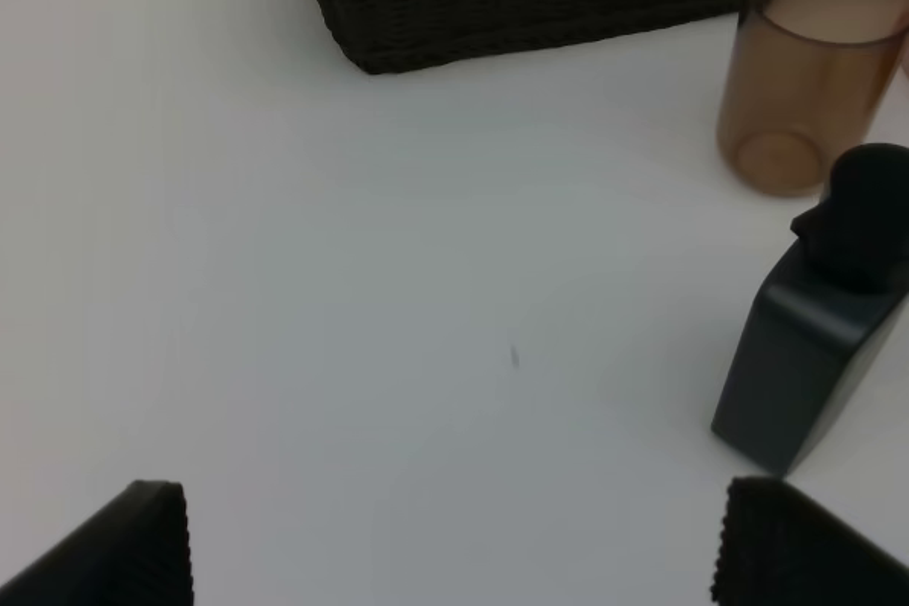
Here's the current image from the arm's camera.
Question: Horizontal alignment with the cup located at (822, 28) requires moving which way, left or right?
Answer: Right

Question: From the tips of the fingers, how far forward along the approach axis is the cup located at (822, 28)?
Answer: About 319 mm

